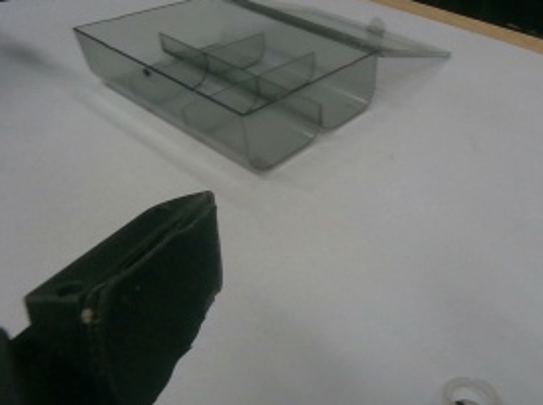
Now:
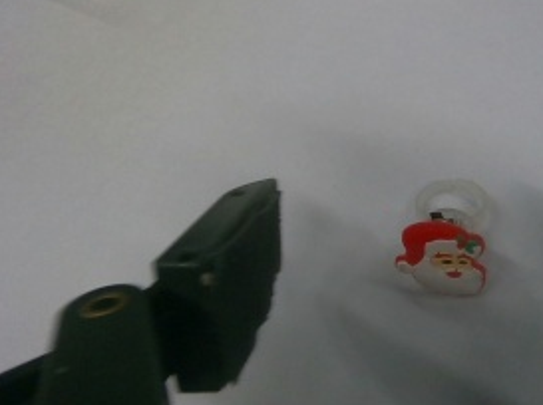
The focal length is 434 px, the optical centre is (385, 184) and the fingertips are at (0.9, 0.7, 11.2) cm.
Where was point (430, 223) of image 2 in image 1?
out of view
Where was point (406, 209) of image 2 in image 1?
[436, 395]
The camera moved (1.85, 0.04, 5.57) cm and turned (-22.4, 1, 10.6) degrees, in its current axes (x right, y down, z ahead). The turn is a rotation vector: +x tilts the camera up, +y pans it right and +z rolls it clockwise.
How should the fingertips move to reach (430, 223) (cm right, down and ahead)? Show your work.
Same point in image 1: out of view, so can't triangulate
Estimated depth ≈ 10.3 cm
Right of the camera = (x − centre x) × depth ÷ focal length = (430 − 385) × 10.3 ÷ 434 = 1.1 cm
Down from the camera = (y − centre y) × depth ÷ focal length = (223 − 184) × 10.3 ÷ 434 = 0.9 cm
From the fingertips = (right, down, depth) − fingertips = (1.1, 0.9, 10.3) − (0.9, 0.7, 11.2) = (0.2, 0.2, -0.9) cm
Between the fingers? yes
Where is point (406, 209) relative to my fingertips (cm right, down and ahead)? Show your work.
Same point in image 1: (436, 395)
Lens distortion: small
Without the rotation = (436, 395) rotated by (22.4, -1, -10.6) degrees = (443, 201)
Parallax in x = 443 − 406 = 37 px
Pixels from centre = 443 − 385 = 58 px
Depth = (focal length × move right − pixels from centre × move ahead) ÷ parallax = (434 × 1.85 − 58 × 5.57) ÷ 37 = (802.9 − 323.06) ÷ 37 = 479.84 ÷ 37 = 13.0 cm
Right of the camera = (x − centre x) × depth ÷ focal length = (406 − 385) × 13.0 ÷ 434 = 0.6 cm
Down from the camera = (y − centre y) × depth ÷ focal length = (209 − 184) × 13.0 ÷ 434 = 0.7 cm
From the fingertips = (right, down, depth) − fingertips = (0.6, 0.7, 13.0) − (0.9, 0.7, 11.2) = (-0.3, 0.0, 1.8) cm
Between the fingers? no
